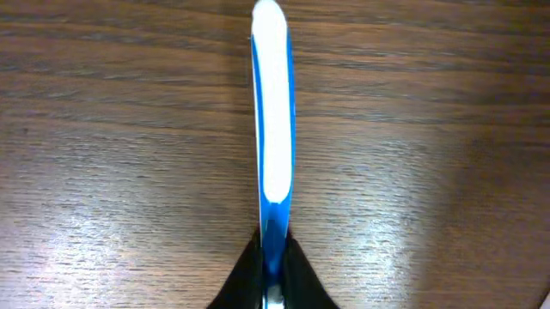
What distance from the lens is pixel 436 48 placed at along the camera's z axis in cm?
7.3

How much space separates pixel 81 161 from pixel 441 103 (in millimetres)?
106

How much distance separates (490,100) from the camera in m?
0.079

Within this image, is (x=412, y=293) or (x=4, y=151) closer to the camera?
(x=4, y=151)

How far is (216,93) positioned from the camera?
76 mm

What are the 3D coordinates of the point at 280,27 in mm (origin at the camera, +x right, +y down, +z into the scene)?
(1, -31, 68)

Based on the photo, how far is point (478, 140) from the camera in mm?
83

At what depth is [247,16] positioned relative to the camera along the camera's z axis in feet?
0.226

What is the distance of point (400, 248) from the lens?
98 millimetres

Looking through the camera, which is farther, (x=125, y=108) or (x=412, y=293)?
(x=412, y=293)

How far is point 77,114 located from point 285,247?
0.232 ft

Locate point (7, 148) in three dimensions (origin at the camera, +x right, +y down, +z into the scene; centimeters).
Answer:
(-7.7, -0.2, 8.0)

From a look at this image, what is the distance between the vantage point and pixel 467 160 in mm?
86

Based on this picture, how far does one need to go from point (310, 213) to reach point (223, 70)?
51 mm

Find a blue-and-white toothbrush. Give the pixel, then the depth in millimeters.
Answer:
(272, 129), 73 millimeters

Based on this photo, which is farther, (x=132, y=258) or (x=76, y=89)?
(x=132, y=258)

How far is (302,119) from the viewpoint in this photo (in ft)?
0.261

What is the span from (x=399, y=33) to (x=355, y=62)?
13 mm
